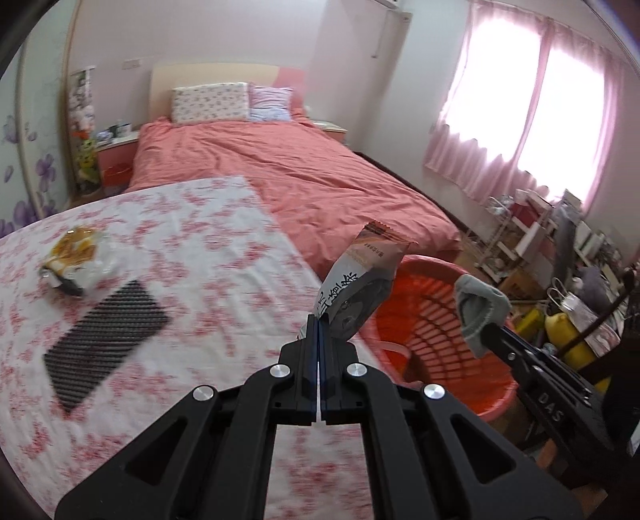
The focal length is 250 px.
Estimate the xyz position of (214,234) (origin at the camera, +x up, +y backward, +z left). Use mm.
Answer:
(36, -313, 142)

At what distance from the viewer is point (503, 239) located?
5.331 ft

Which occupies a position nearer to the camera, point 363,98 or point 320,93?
point 320,93

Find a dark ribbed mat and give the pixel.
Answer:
(106,344)

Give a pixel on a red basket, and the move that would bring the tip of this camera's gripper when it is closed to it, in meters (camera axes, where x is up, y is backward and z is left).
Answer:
(436, 324), offset (-0.093, -0.315, -0.237)

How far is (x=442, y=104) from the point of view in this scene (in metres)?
1.957

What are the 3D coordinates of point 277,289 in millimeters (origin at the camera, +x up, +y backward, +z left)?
(-31, -268, 46)

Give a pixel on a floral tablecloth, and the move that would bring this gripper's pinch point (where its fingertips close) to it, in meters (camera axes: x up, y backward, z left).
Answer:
[200,256], offset (0.040, -0.147, 0.144)

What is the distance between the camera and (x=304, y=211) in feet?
2.854

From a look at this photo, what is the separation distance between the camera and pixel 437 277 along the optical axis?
0.402 metres

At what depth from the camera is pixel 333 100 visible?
2.458 metres

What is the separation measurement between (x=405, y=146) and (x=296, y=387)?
3.071 metres

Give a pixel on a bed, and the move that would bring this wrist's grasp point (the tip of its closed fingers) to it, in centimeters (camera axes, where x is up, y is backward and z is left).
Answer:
(288, 168), offset (51.0, -107.2, 15.5)

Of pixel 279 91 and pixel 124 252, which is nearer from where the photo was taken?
pixel 124 252

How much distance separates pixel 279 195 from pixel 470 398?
913 millimetres

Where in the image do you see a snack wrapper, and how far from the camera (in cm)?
(358,286), 11.6 cm

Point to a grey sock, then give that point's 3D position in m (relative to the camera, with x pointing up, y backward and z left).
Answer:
(478,310), at (-0.041, -0.169, -0.131)

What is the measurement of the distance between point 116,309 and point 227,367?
139 mm

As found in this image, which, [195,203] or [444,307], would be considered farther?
[444,307]

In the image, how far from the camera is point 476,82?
157.8 cm

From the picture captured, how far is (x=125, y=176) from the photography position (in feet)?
4.571

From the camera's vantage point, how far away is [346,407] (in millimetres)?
65

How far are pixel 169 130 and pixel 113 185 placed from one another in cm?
63.5
